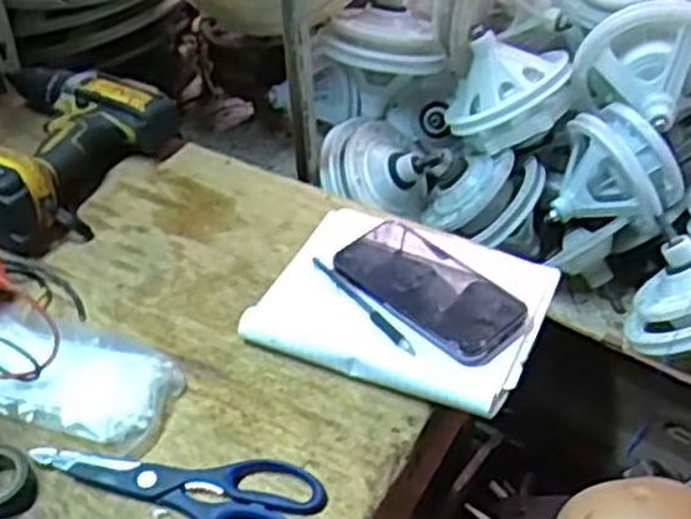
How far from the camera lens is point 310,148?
91.3 centimetres

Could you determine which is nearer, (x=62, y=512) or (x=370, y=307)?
(x=62, y=512)

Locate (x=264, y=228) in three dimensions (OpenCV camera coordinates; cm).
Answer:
(-7.5, -2.8, 79.1)

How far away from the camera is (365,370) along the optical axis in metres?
0.649

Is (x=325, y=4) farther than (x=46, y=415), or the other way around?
(x=325, y=4)

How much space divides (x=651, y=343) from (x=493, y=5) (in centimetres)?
40.1

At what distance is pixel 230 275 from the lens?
0.752m

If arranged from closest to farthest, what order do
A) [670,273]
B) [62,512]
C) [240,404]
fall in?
[62,512], [240,404], [670,273]

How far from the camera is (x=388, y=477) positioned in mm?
604

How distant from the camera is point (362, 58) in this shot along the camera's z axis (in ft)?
3.208

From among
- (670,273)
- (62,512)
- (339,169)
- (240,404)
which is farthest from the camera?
(339,169)

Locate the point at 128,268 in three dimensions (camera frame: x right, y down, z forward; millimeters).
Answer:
(-192, 8, 759)

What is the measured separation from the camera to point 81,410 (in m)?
0.633

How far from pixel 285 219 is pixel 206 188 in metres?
0.093

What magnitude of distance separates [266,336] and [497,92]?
0.394m

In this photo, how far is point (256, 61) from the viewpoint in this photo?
107.6cm

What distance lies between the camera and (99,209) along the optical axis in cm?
82.2

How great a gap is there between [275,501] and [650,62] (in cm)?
58.8

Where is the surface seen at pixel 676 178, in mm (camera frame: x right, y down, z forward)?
(332, -80, 853)

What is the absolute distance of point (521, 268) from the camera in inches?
29.10

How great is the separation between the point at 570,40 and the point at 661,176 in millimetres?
196

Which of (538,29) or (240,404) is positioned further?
(538,29)

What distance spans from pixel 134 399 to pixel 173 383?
36 millimetres
